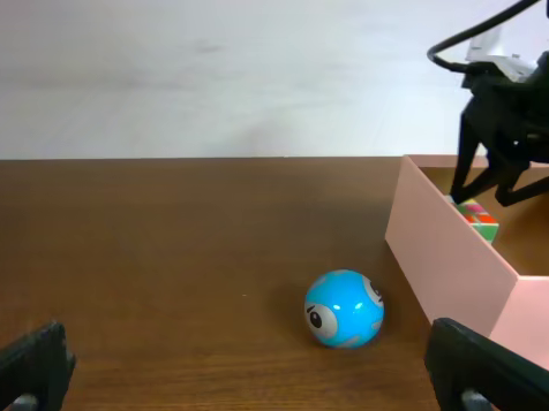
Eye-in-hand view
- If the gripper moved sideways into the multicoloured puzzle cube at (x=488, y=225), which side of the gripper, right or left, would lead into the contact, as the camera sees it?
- right
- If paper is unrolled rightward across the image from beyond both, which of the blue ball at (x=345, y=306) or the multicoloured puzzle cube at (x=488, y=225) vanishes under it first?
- the blue ball
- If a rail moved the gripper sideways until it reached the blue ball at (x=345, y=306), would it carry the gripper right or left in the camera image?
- right
